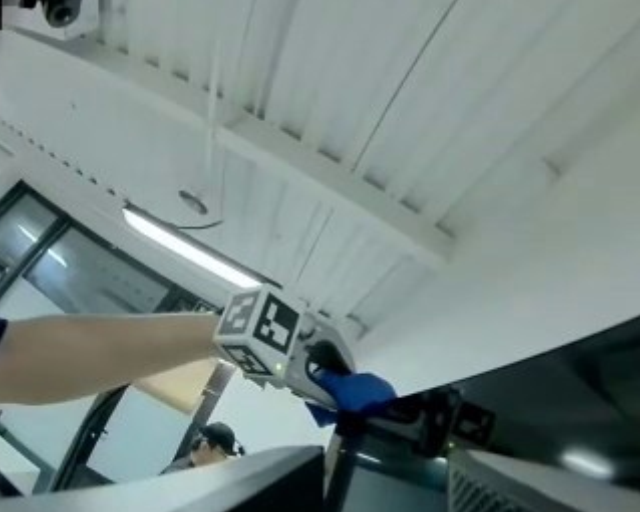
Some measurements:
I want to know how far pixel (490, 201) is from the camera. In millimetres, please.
1313

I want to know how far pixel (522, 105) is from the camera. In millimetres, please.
975

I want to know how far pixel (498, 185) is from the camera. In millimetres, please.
1243

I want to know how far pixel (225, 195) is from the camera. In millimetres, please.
2141

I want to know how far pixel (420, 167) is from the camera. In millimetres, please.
1382

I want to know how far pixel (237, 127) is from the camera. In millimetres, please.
1493

